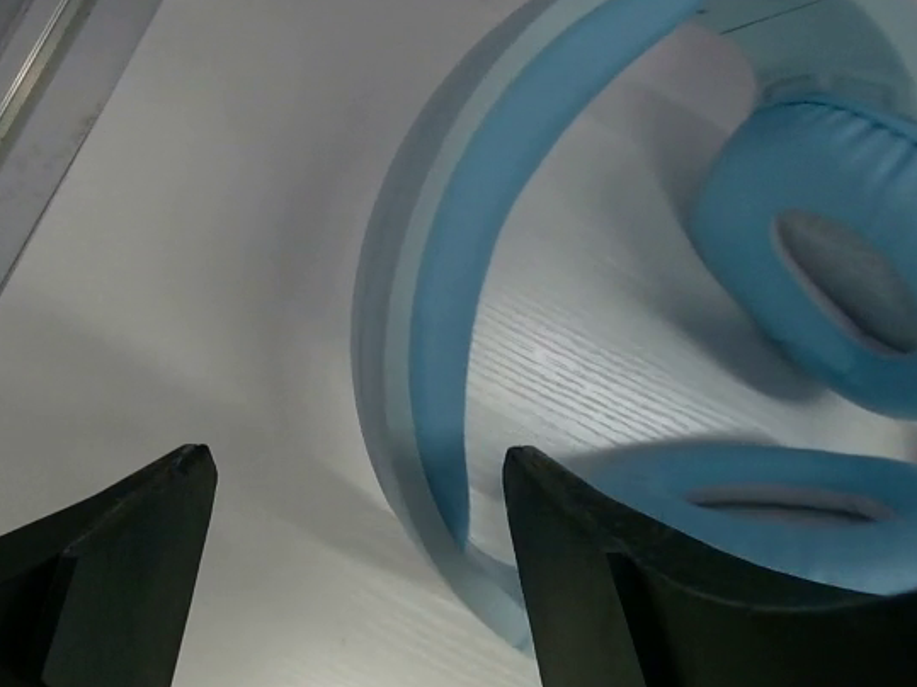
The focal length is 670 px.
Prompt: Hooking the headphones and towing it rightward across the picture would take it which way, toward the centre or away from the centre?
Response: Away from the centre

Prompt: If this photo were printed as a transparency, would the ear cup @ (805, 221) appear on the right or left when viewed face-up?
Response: Right

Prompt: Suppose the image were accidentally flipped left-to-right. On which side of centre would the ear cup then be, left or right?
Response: Left

